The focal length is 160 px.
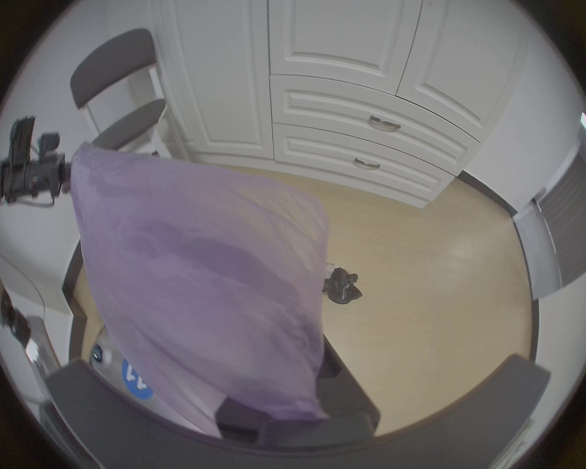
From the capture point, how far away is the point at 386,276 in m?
0.532

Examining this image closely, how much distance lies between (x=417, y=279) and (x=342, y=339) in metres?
0.391

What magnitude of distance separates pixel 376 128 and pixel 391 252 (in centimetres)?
47.4

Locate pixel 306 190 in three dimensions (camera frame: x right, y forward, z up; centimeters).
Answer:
(6.6, 71.3, 20.7)

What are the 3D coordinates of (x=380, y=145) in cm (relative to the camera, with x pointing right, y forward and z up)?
(32.8, 50.0, 33.4)

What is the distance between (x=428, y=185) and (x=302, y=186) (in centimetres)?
59.2

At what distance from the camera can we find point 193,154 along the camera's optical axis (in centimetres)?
75.5

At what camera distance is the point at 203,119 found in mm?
550

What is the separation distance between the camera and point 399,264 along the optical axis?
1.821 ft

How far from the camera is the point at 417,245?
1.964 feet

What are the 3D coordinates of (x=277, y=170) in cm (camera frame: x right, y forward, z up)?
(-7.7, 76.1, 32.2)

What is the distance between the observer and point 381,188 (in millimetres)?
681

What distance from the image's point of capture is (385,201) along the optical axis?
0.707m

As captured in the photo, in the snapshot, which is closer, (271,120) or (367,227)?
(271,120)

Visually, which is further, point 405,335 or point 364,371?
point 405,335

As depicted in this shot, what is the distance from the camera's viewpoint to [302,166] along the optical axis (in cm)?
70.5

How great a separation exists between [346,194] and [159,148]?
73.9 cm

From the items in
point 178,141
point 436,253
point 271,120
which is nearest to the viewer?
point 271,120

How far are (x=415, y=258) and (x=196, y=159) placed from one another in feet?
4.065

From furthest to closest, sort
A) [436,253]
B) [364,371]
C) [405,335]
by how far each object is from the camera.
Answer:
[436,253], [405,335], [364,371]

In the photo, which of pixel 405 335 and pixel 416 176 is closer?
pixel 405 335

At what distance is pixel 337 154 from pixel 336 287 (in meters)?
0.511

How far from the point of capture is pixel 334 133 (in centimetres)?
51.5
